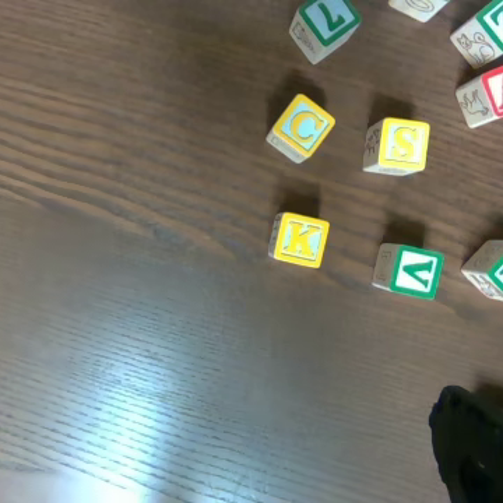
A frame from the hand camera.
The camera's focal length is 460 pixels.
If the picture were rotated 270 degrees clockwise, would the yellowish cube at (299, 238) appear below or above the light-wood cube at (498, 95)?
Below.
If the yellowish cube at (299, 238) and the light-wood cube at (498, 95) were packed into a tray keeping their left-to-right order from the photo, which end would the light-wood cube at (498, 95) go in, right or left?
Right.
